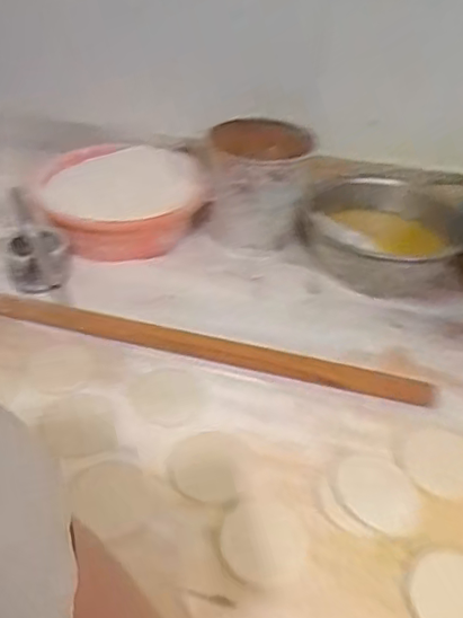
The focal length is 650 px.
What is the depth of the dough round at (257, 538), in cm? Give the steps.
Endpoints: (262, 498), (262, 589)
Actual size ≈ 9.1 cm
Apparent size = 589 - 498 = 91 px
Depth = focal length · actual size / apparent size = 650 · 9.1 / 91 = 65.0 cm
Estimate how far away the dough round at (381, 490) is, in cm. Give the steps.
Endpoints: (339, 461), (416, 528)
Actual size ≈ 10.9 cm
Apparent size = √((416 - 339)² + (528 - 461)²) = 102 px
Depth = focal length · actual size / apparent size = 650 · 10.9 / 102 = 69.5 cm
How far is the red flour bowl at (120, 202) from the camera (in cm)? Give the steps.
Endpoints: (34, 198), (205, 198)
Actual size ≈ 32.6 cm
Apparent size = 205 - 34 = 171 px
Depth = focal length · actual size / apparent size = 650 · 32.6 / 171 = 123.9 cm
